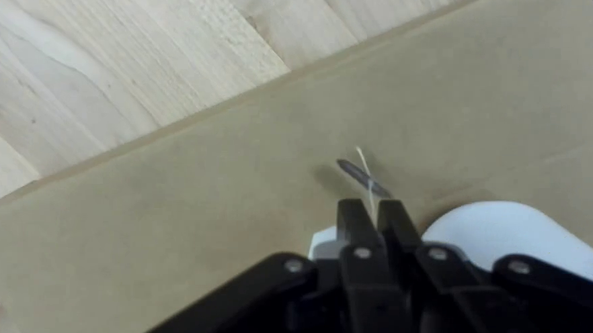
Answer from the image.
camera to the mug at x=523, y=239 distance pls
I need it in mm. Leave out the unit.
190

The dark tag at x=364, y=178 is less than 560 millimetres from camera, true? Yes or no?
Yes

is the spot at pixel x=248, y=9 further away than 700 millimetres from cam
Yes or no?
No

how far the mug at x=523, y=239 from the dark tag at x=364, y=178
I need it in mm. Leave out the unit.
75

Report the depth value at the spot at pixel x=407, y=4. I need it in mm. Leave out the unit.
299

How far is the spot at pixel x=294, y=60 away from the spot at pixel x=547, y=27? I need it in mm. Leave out the unit.
140

Depth of the spot at pixel x=547, y=27 from the viewer? I need it in mm. Leave out the unit.
220

What distance separates the spot at pixel x=294, y=60 from the camera? I need it in mm. Leave out the unit.
306

